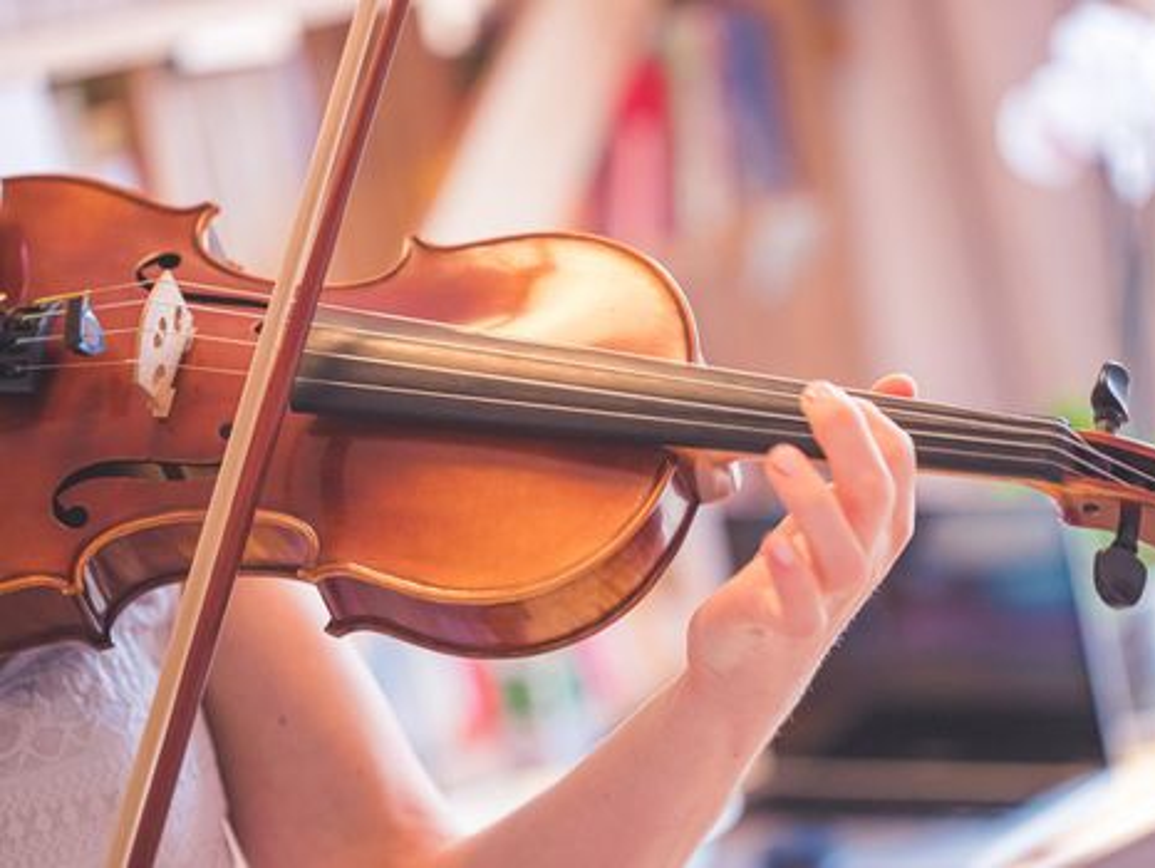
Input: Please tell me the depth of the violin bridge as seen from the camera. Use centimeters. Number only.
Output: 98.5
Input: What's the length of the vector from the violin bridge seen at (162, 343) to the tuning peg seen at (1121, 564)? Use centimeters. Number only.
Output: 32.8
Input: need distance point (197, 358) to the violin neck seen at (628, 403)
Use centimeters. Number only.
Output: 15.7
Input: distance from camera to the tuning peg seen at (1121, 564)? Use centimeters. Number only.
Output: 94.5
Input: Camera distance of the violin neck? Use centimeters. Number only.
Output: 94.0
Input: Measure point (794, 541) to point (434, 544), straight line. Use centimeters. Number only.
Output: 12.1
